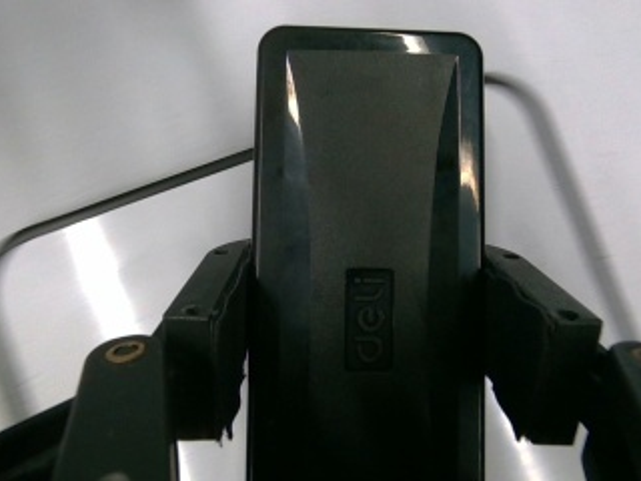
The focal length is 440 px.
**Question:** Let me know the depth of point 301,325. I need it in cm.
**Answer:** Point 301,325 sits about 7.7 centimetres away.

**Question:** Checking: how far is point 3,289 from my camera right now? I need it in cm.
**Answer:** Estimated at 11.2 centimetres.

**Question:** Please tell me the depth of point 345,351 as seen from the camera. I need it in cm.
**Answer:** Maybe 7.7 centimetres.

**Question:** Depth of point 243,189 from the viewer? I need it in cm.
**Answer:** Close to 11.9 centimetres.

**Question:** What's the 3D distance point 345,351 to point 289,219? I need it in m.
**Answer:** Looks like 0.026 metres.

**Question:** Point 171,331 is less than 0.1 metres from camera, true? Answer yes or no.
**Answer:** Yes

